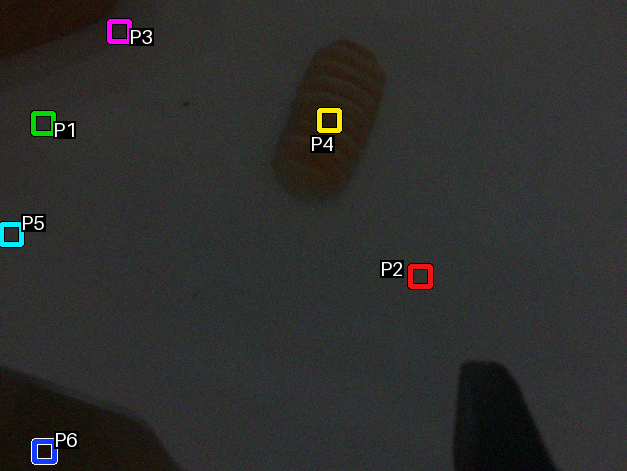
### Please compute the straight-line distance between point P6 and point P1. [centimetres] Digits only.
91

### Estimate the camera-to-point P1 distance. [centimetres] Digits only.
53

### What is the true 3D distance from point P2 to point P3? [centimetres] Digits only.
33

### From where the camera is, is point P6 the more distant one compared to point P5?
Yep.

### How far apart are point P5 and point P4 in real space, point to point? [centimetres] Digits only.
24

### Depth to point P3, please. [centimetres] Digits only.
59

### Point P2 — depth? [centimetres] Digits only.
49

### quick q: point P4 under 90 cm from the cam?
Yep.

